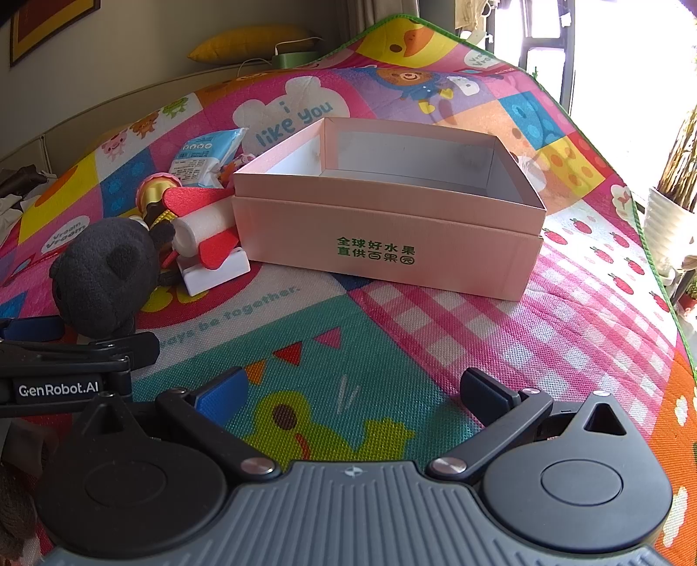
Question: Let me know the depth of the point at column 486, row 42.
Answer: Depth: 91.0 in.

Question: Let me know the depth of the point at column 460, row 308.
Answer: Depth: 7.5 in.

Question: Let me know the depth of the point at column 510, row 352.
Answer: Depth: 6.4 in.

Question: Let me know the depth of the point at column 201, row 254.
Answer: Depth: 7.5 in.

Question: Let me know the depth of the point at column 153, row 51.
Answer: Depth: 32.2 in.

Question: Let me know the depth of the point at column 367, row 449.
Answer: Depth: 4.9 in.

